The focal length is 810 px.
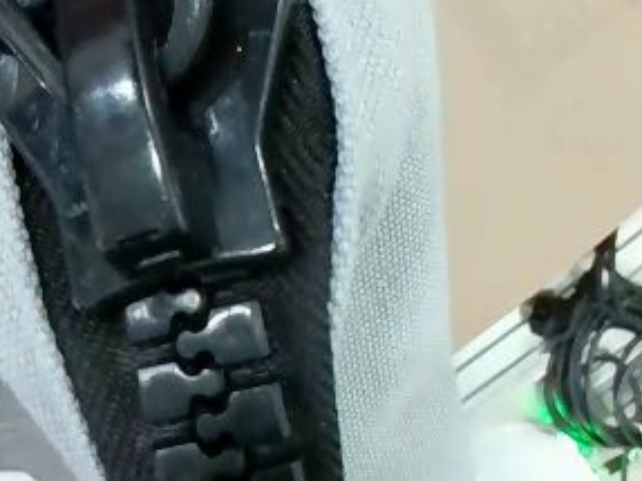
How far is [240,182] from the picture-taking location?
0.08 m

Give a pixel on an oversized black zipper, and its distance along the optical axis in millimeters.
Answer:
[200, 399], 79 millimeters

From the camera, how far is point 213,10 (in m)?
0.09

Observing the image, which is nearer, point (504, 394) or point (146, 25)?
point (146, 25)

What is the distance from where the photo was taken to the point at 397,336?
0.12 metres

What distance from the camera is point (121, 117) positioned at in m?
0.08

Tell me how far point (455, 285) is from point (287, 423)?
418 mm

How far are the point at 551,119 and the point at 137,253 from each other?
1.380 feet

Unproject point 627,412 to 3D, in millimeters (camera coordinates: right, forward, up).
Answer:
(278, 688, -151)

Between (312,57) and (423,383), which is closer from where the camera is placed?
(312,57)

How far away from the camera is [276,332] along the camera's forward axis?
0.08m

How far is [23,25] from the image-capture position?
8.2 cm

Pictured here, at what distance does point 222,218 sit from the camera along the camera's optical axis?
8.1cm

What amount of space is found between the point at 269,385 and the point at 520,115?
1.329 ft

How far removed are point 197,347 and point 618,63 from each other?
43.8cm

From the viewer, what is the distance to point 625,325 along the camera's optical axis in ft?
2.18

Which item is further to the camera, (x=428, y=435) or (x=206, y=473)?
(x=428, y=435)

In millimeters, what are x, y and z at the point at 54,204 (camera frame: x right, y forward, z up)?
(-28, 82, 4)
